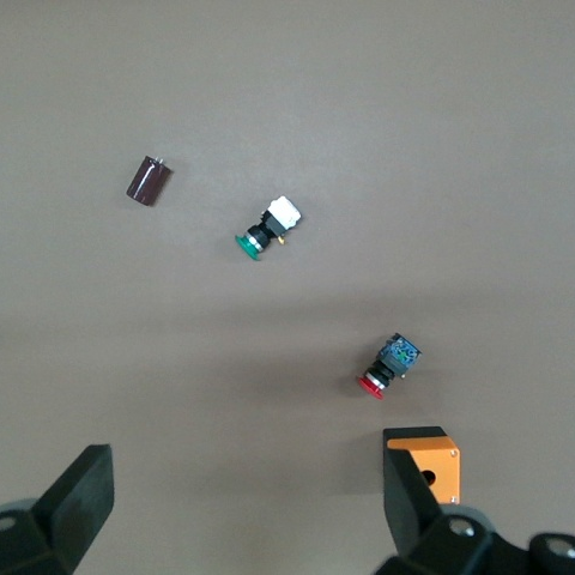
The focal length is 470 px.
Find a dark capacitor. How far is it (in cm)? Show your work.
Location: (149, 182)
Edge pixels: (138, 200), (160, 159)
Apparent size = √((160 - 138)² + (200 - 159)²) = 47 px
True size ≈ 5.4 cm
Distance = focal length × true size / apparent size = 470 × 5.4 / 47 = 54.0 cm
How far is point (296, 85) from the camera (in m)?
0.538
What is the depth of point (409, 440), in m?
0.579
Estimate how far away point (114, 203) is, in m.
0.561
